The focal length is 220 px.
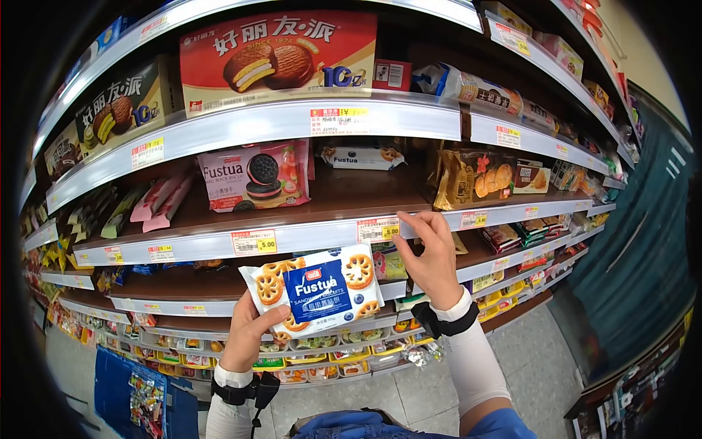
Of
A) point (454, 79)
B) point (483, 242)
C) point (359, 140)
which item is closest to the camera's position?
point (454, 79)

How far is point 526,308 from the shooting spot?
4.847 feet

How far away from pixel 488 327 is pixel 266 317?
1.75 m

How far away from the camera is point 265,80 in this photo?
7.96 inches

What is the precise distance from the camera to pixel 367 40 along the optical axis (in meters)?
0.19

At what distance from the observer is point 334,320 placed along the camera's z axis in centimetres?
27.8

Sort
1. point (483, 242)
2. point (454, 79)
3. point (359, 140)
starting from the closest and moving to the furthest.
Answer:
point (454, 79) < point (359, 140) < point (483, 242)

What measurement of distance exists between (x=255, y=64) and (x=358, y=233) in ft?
0.91

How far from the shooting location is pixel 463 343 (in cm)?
27.7

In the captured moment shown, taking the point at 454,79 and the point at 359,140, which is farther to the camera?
the point at 359,140

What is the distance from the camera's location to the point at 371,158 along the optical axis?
1.450 ft

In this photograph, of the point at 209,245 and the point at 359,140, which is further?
the point at 359,140

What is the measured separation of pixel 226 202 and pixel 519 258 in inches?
31.37

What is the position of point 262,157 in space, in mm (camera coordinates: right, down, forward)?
(-148, -103, 301)

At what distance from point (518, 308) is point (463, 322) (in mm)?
1713

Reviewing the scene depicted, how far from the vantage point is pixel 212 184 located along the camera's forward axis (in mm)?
297

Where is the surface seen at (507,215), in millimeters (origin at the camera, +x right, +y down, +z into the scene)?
(319, -24, 414)

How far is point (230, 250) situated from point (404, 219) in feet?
0.88

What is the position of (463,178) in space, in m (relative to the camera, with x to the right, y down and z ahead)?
(0.172, -0.081, 0.342)

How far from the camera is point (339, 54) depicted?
0.20 meters

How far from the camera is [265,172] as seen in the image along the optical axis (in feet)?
1.02

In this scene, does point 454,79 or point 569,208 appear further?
point 569,208

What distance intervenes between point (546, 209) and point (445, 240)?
427mm
